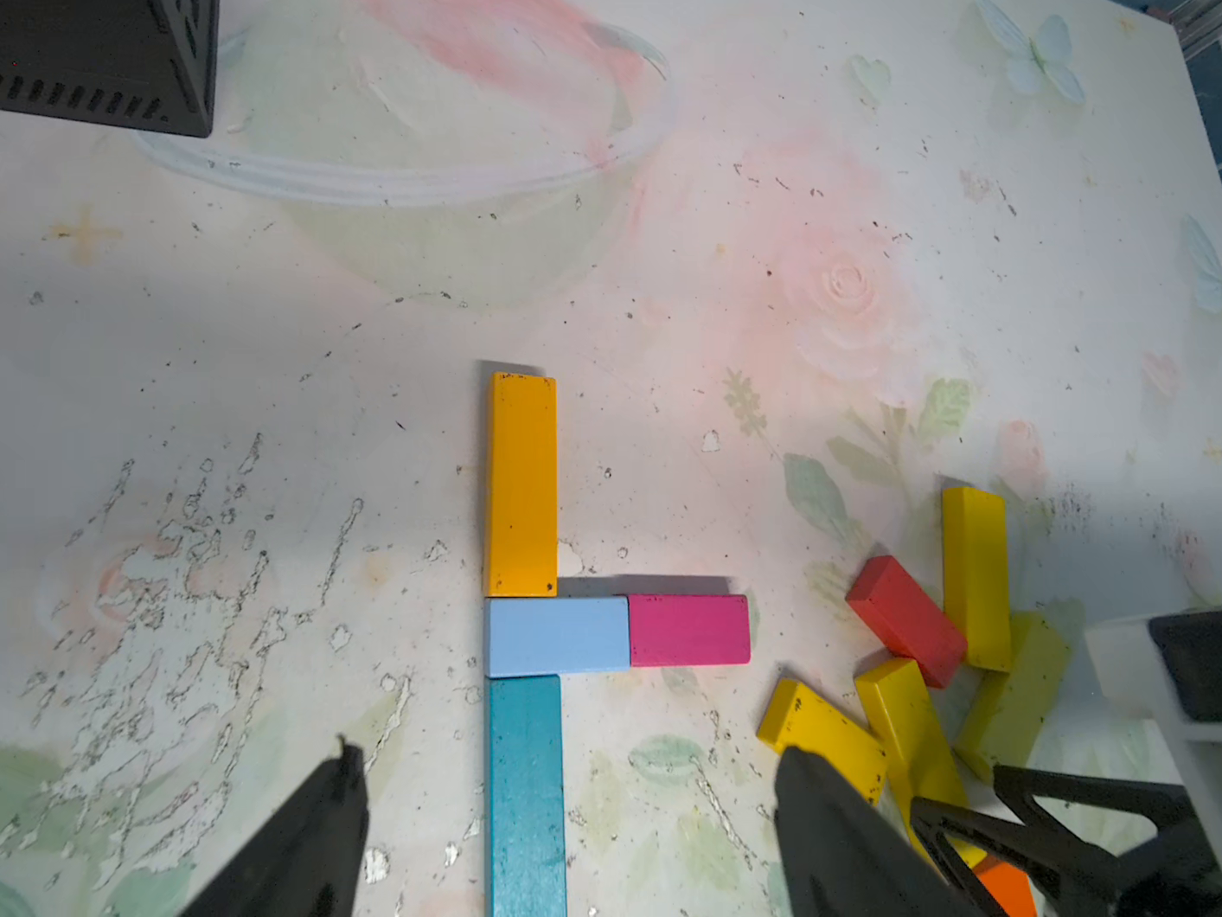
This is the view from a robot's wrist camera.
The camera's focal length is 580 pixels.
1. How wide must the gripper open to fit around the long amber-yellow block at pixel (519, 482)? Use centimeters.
Looks like 2.9 cm.
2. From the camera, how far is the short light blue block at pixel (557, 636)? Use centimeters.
I'd say 23.7 cm.
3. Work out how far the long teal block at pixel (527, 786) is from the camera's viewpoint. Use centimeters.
Somewhere near 22.4 cm.
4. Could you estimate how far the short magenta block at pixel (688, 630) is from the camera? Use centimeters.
Roughly 25.5 cm.
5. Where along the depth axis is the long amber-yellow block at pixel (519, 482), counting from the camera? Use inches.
It's roughly 9.7 in from the lens.
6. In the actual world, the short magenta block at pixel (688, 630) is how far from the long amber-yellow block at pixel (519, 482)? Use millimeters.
Somewhere around 96 mm.
